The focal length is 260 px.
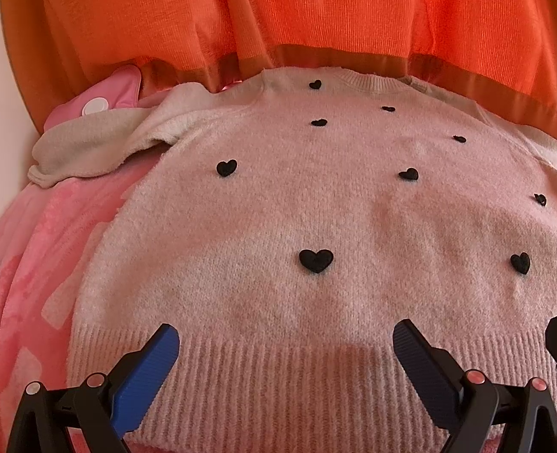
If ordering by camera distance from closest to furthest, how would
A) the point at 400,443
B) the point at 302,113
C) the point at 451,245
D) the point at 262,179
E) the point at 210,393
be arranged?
the point at 400,443 → the point at 210,393 → the point at 451,245 → the point at 262,179 → the point at 302,113

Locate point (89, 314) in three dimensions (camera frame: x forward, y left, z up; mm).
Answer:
(123, 115, -50)

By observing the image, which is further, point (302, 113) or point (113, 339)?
point (302, 113)

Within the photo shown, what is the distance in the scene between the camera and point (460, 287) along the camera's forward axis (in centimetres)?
11.8

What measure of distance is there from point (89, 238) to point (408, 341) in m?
0.261

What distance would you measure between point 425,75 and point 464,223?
1.361 feet

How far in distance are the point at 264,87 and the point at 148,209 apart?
0.982ft

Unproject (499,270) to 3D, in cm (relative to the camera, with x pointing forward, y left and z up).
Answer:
(12.1, -13.8, -2.4)

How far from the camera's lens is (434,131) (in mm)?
266

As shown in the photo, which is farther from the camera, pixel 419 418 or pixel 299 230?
pixel 299 230

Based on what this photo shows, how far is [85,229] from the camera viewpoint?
0.715ft

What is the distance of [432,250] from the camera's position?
13.9 centimetres

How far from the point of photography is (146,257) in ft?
0.506

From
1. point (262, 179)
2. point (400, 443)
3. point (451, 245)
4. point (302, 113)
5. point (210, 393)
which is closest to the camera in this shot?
point (400, 443)

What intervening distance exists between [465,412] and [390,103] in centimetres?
39.0

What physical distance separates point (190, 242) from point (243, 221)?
0.036 meters

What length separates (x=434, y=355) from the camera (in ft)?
0.224

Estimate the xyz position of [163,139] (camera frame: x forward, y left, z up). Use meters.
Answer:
(0.280, 0.134, 0.105)

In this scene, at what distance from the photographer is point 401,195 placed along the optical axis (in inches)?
7.02

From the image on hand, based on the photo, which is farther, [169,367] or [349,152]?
[349,152]

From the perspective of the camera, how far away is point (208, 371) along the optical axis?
4.04 inches

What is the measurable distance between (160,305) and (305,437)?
0.099 m

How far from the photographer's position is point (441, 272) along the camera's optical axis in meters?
0.127
